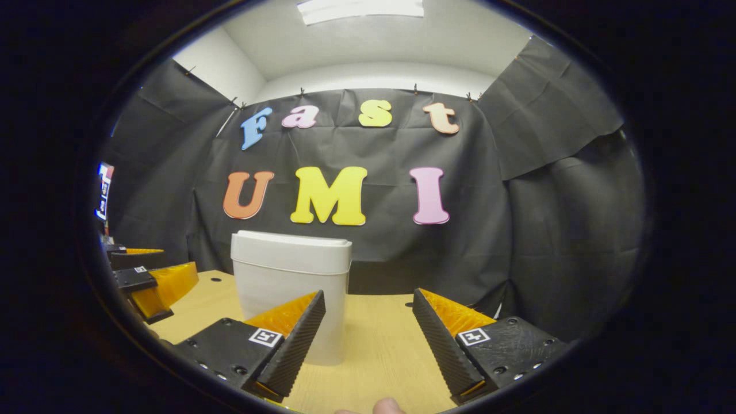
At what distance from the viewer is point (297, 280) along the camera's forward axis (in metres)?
0.219

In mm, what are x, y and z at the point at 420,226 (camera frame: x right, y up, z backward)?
(209, -62, -758)

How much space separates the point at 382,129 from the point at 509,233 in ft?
2.889

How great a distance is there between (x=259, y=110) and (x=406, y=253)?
1420 mm

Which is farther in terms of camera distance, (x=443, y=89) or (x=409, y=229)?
(x=443, y=89)

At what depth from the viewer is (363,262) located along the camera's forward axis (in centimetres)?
74.8

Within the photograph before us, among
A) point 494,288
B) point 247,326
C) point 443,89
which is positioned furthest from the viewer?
point 443,89

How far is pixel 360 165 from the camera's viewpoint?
0.834 metres

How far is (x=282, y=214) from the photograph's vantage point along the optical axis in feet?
2.626

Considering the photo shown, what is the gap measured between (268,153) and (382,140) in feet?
2.064

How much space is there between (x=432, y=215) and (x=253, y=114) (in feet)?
4.575

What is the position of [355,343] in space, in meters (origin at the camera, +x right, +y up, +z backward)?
(-0.038, -0.356, -0.341)

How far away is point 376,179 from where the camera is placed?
2.682 feet

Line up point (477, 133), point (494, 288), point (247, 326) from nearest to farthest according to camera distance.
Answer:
1. point (247, 326)
2. point (494, 288)
3. point (477, 133)

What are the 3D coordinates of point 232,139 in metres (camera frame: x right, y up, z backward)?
(-0.939, 0.572, -0.883)

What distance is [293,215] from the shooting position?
800mm

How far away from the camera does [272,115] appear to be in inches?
36.39

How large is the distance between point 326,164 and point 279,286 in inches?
28.92

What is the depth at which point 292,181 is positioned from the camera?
83.0 centimetres

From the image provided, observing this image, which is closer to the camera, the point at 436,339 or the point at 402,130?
the point at 436,339

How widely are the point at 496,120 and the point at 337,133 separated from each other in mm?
893

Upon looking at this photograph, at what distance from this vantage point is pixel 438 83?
931 mm

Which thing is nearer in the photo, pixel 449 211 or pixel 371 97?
pixel 449 211
